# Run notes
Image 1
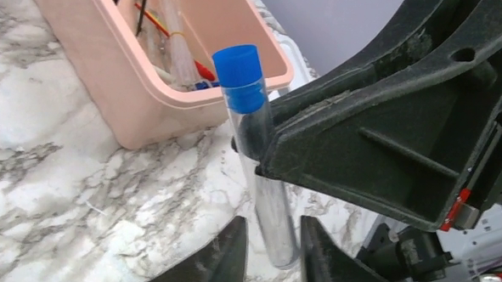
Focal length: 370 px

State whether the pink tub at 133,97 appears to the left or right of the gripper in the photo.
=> Left
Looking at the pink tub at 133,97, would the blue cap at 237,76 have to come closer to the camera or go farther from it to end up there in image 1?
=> Farther
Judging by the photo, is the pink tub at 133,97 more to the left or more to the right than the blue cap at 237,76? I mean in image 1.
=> Left
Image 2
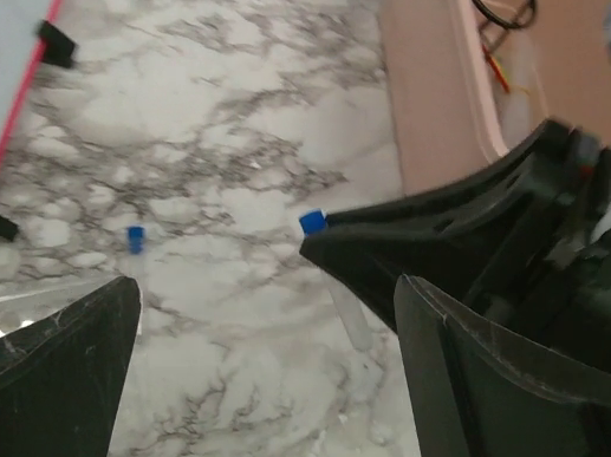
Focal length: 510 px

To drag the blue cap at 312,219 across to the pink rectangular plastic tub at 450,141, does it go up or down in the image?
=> Up
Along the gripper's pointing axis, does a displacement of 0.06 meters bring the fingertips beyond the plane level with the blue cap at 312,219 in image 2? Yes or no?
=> No
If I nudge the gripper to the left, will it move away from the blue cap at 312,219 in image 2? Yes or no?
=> Yes
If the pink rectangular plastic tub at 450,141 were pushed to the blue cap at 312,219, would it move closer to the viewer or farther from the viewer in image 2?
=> Closer
